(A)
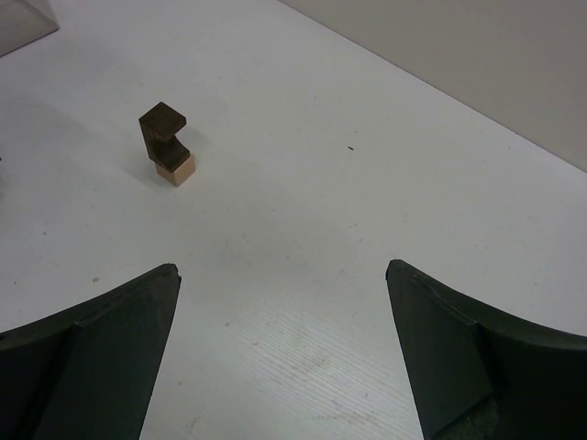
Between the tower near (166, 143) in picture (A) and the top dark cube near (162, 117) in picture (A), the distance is 2.7 cm.
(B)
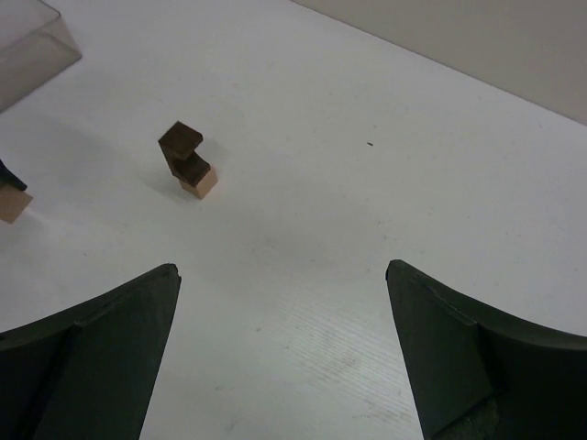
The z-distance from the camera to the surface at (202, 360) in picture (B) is 33.7 cm.
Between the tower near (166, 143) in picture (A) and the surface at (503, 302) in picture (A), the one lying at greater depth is the surface at (503, 302) in picture (A).
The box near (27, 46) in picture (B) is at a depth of 42.4 cm.
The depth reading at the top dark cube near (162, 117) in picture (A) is 32.4 cm.
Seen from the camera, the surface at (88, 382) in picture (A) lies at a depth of 8.4 cm.
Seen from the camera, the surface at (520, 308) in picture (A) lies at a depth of 40.4 cm.
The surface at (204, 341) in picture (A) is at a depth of 32.9 cm.
